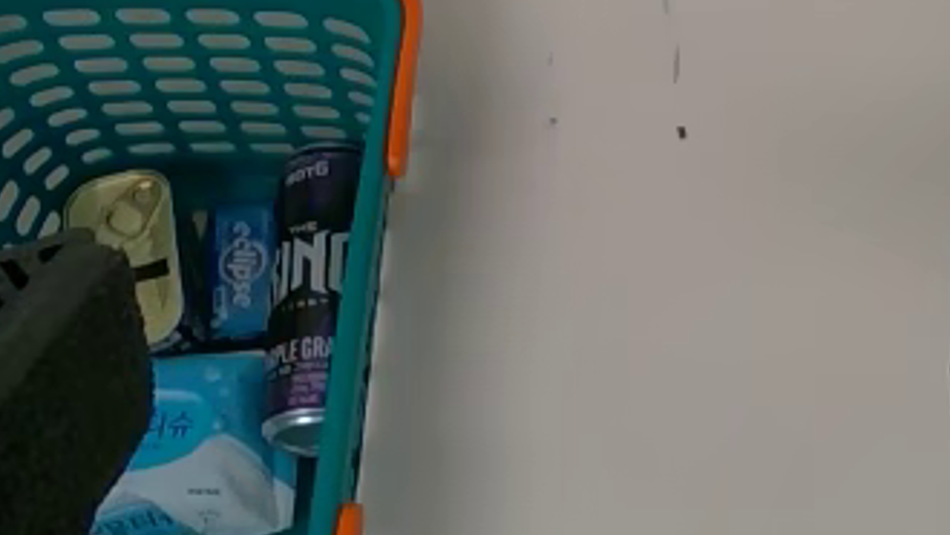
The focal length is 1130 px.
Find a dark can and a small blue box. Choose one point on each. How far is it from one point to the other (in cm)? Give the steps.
Dark can: at (320, 176), depth ≈ 58.8 cm
Small blue box: at (237, 225), depth ≈ 61.4 cm
Gap in the image plane ≈ 6.0 cm
Depth gap = 61.4 - 58.8 = 2.6 cm
Distance = sqrt(gap in the image plane^2 + depth gap^2) = sqrt(6.0^2 + 2.6^2) = 6.5 cm
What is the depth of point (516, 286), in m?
0.470
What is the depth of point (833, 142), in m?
0.502
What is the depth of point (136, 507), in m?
0.523
